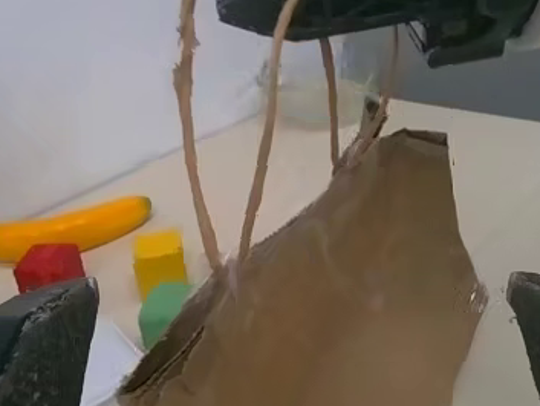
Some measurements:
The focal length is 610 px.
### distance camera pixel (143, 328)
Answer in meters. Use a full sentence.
The distance between the lens and pixel (143, 328) is 0.413 m.

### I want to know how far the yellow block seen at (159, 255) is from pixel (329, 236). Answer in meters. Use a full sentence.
Pixel (329, 236) lies at a distance from the yellow block seen at (159, 255) of about 0.248 m.

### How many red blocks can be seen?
There is one red block.

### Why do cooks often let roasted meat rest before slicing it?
Resting helps the meat hold on to more of its juices when it is cut.

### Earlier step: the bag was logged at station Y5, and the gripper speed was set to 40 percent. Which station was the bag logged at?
The bag was logged at station Y5.

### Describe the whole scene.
A brown paper bag with twisted handles fills much of the view, with dark gripper parts at the left and right edges and another dark piece of equipment above. To the left, a yellow banana-shaped object and red, yellow and green blocks sit on a pale surface. A light-colored wall rises behind them.

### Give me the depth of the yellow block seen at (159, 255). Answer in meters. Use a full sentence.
Relative to the camera, the yellow block seen at (159, 255) sits at a depth of 0.481 m.

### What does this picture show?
A brown paper bag with rope-like handles is in front of a robot gripper, with a yellow banana-shaped object and some colored blocks on a pale surface behind it.

